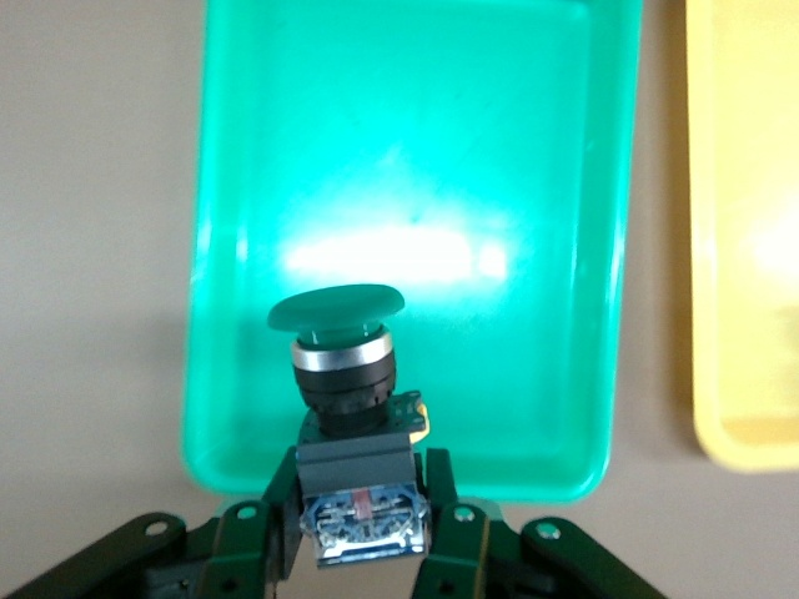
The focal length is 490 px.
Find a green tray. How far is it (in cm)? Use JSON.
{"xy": [431, 149], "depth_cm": 30.4}
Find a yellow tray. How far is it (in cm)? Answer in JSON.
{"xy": [742, 40], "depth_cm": 31.7}
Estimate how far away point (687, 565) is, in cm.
32.4
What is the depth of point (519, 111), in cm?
30.8
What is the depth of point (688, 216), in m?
0.32
